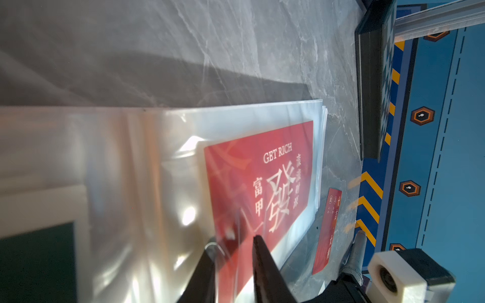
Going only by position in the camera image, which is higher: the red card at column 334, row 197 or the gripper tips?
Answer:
the red card at column 334, row 197
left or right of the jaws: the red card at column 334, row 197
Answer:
right
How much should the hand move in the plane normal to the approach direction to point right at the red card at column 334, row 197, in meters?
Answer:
right 0.186, down 0.136
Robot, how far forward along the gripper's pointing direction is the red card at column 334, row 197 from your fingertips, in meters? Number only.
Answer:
0.188
